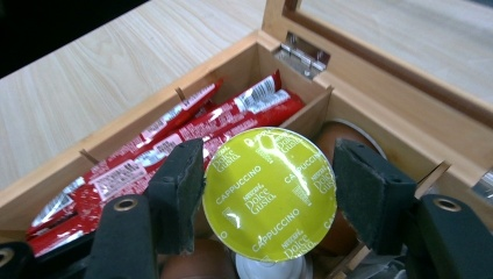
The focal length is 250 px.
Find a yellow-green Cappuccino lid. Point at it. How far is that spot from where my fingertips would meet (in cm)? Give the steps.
Where the fingertips would meet: at (265, 154), depth ≈ 11.2 cm
Yellow-green Cappuccino lid: at (269, 194), depth ≈ 8.3 cm
Forward = object depth − fingertip depth = 8.3 − 11.2 = -2.9 cm
Right of the fingertips ≈ -0.1 cm
Down from the fingertips ≈ 1.2 cm
Straight-line distance = √(forward² + right² + down²) = √((-2.9)² + (-0.1)² + 1.2²) = 3.1 cm
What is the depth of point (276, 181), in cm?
8.5
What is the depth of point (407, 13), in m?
0.293
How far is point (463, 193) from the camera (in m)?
0.116
